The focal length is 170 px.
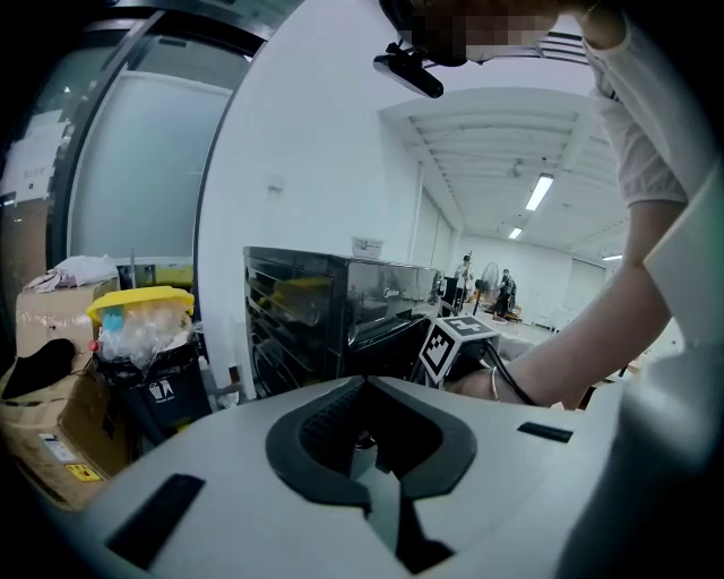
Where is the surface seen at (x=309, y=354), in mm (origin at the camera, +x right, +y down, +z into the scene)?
(-93, 111, 289)

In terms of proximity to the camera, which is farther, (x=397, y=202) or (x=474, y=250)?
(x=474, y=250)

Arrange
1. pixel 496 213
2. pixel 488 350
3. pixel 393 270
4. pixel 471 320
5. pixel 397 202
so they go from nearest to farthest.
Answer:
1. pixel 488 350
2. pixel 471 320
3. pixel 393 270
4. pixel 397 202
5. pixel 496 213

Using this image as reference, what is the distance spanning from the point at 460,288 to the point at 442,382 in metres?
4.130

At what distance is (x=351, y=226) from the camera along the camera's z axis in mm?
1418

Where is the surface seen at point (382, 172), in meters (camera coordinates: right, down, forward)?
(0.228, -1.261, 1.556)

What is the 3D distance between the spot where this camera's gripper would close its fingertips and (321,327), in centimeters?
16.3

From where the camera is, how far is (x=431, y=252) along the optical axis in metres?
3.743

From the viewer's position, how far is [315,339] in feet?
0.893

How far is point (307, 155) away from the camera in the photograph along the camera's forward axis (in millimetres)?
931

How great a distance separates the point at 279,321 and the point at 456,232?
20.074 feet

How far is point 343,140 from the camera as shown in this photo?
3.584 ft

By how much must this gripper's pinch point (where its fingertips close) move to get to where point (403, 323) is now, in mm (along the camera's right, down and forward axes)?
(84, 15, 250)

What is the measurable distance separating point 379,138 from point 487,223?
467.7 cm

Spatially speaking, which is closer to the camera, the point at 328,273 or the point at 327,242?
the point at 328,273

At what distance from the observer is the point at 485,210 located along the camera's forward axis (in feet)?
11.541

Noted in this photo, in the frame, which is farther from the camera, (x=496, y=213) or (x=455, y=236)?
(x=455, y=236)

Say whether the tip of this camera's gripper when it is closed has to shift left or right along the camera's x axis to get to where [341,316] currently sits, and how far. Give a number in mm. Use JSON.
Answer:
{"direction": "left", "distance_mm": 35}

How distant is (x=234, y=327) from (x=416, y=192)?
105.67 inches

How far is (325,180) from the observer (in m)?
1.100

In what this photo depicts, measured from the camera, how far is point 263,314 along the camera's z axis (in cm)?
41.4

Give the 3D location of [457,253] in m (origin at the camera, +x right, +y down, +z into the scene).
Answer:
(3.354, -1.357, 5.382)

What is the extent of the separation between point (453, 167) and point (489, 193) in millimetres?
1140

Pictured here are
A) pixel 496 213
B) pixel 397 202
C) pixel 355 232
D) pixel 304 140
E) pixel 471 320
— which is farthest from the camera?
pixel 496 213

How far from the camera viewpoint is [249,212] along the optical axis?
2.603 ft

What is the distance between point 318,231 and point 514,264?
5984 mm

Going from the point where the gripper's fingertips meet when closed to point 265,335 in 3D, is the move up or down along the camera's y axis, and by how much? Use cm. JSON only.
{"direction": "down", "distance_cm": 6.2}
